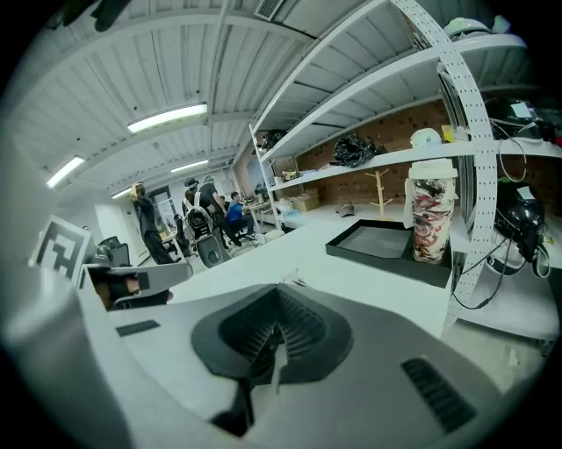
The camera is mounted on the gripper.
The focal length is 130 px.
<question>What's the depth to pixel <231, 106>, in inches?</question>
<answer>81.5 in</answer>
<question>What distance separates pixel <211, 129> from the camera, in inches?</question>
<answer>104.5 in</answer>
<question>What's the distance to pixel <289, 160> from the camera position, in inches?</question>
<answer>85.6 in</answer>
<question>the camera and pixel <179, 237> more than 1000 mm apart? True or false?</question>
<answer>true</answer>
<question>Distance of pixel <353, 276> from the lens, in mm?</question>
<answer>260 mm</answer>
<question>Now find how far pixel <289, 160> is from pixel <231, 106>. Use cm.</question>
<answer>169.0 cm</answer>
